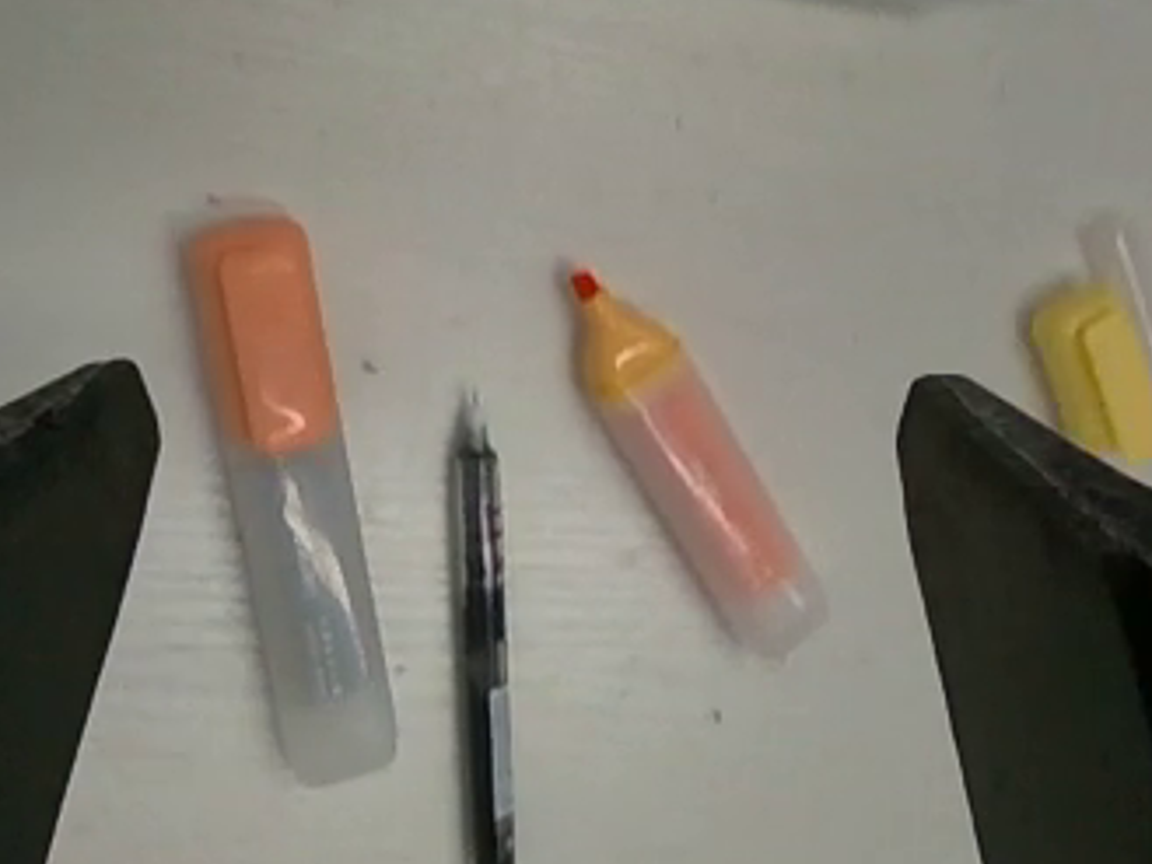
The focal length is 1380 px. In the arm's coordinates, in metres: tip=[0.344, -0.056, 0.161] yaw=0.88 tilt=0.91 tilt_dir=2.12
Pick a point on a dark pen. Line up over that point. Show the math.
Dark pen: at (491, 802)
Spot straight below the gripper: (296, 306)
Error right in the image: about 0.044 m
Error up in the image: about -0.111 m
Image right, in the arm's axes = (cos(yaw), sin(yaw)) = (cos(0.88), sin(0.88)) = (0.637, 0.771)
Image up, in the arm's axes = (-sin(yaw), cos(yaw)) = (-0.771, 0.637)
Move = error right * image right + error up * image up = 0.044 * (0.637, 0.771) + (-0.111) * (-0.771, 0.637) = (0.114, -0.037) m
Target = tip + move = (0.344, -0.056) + (0.114, -0.037) = (0.458, -0.093) m
Length of the move = sqrt(0.114^2 + (-0.037)^2) = 0.120 m
Lined up before the move (within 0.02 m)? 0.120 >= 0.02, so no
